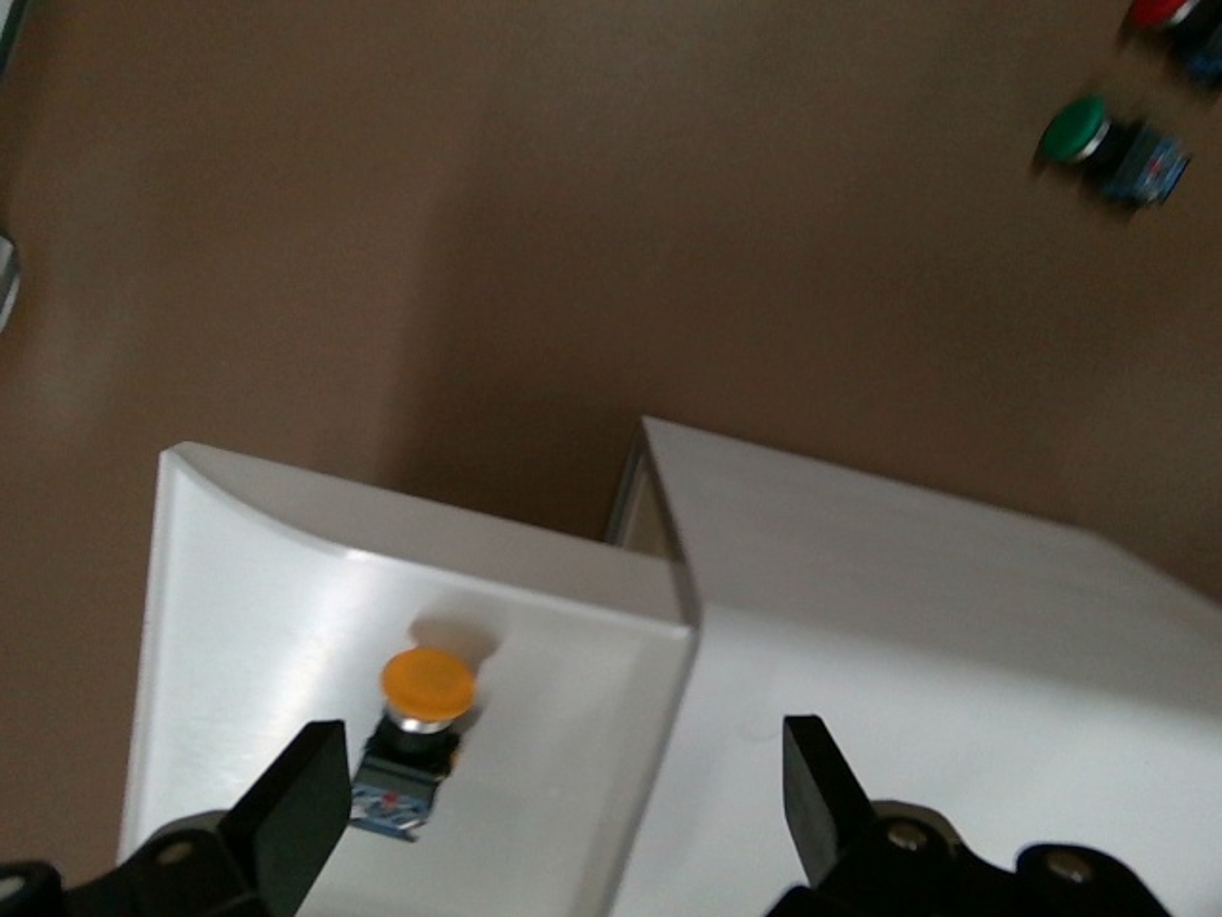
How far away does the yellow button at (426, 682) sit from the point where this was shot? 11.9 inches
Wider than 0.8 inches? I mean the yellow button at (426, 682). yes
